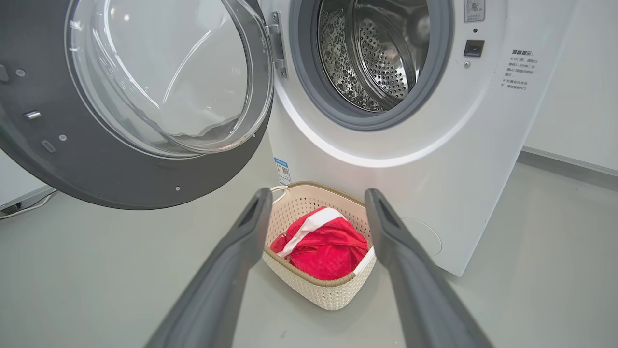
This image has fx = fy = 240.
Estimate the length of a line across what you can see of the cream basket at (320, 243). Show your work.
True size ≈ 26.0 cm
Edges: (313, 302), (328, 187)
Size in pixels = √((328 - 313)² + (302 - 187)²) = 116 px
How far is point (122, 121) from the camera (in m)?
0.307
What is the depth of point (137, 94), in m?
0.310
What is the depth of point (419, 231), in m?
0.499
